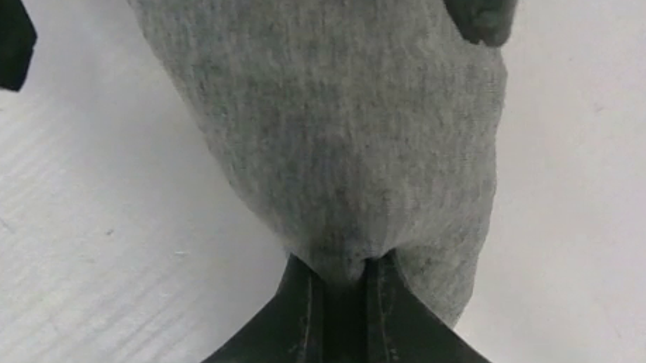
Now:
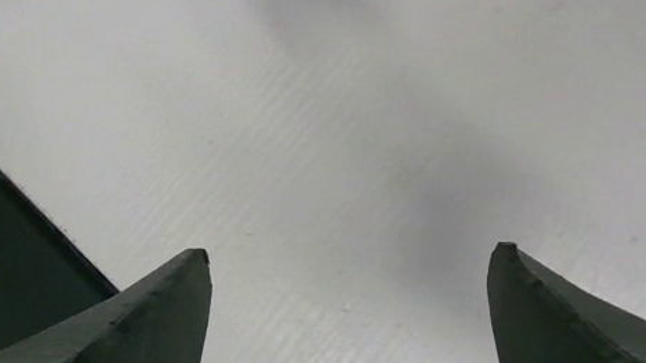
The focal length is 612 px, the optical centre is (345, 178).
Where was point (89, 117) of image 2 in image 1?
out of view
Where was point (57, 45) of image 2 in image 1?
out of view
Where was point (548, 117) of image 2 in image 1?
[637, 272]
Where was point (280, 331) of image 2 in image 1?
out of view
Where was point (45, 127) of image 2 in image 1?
out of view
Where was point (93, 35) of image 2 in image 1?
out of view
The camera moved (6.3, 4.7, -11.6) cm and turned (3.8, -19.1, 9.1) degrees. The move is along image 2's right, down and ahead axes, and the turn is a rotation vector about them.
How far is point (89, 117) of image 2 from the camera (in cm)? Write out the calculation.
Same point in image 1: out of view, so can't triangulate
Depth by eye ≈ 29.8 cm
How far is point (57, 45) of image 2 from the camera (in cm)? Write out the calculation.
Same point in image 1: out of view, so can't triangulate
Depth by eye ≈ 30.3 cm
